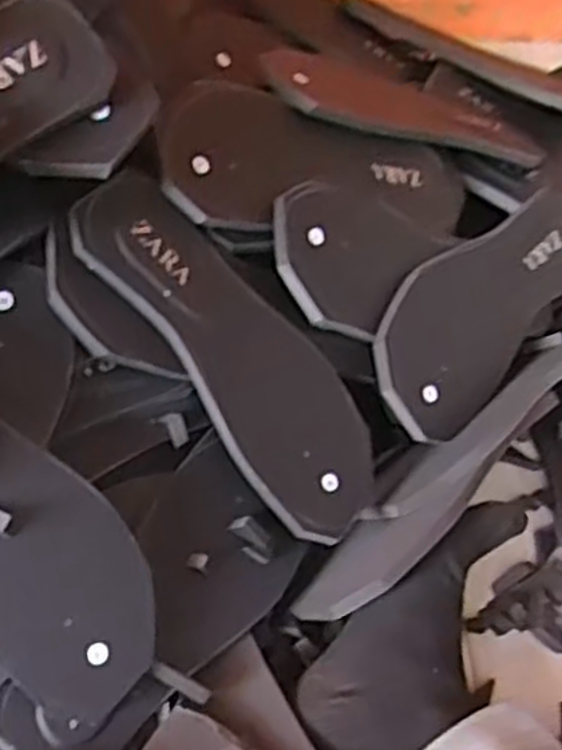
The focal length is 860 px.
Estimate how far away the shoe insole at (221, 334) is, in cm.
53.4
